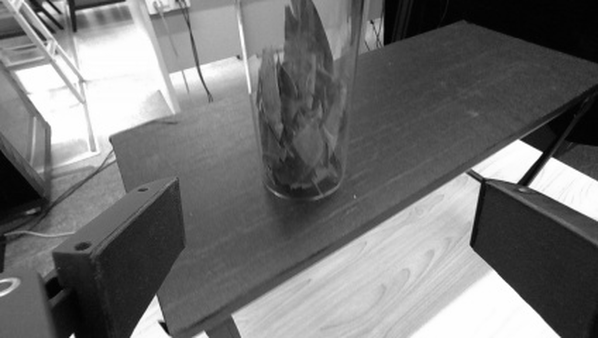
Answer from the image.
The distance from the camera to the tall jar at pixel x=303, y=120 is 18 cm.
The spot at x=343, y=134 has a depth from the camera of 21 cm.
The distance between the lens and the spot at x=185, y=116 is 31 cm.
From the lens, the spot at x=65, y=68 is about 235 cm away.
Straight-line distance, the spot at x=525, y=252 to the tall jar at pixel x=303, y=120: 13 cm.
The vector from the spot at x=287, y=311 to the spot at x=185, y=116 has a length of 24 cm.
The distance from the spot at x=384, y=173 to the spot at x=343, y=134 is 5 cm.
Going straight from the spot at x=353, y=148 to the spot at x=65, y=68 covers 290 cm.
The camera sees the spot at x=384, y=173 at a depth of 24 cm.
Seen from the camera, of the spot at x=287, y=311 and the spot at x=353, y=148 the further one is the spot at x=287, y=311.
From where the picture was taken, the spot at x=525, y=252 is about 8 cm away.
